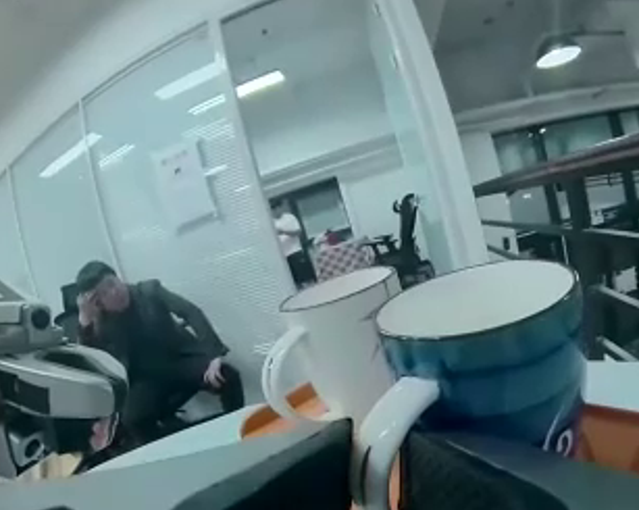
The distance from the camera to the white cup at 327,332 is 0.5 ft.
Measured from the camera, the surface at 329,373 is 0.5 ft away.
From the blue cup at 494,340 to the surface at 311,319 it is 0.3 ft.
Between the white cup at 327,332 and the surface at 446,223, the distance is 4.7 ft.
